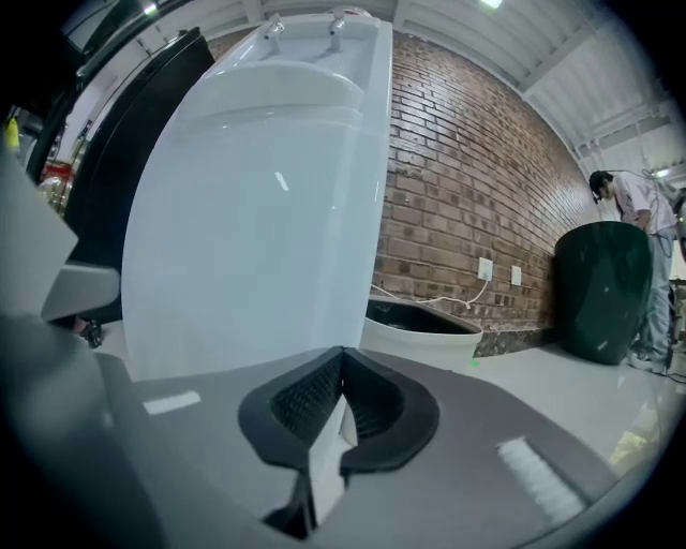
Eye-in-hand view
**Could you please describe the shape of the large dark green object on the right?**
It is rounded, rather like a barrel or drum.

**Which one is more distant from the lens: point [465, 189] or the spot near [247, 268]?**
Point [465, 189]

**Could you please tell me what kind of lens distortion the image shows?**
Strong fisheye distortion.

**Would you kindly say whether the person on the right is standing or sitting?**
The person is standing and leaning forward a little.

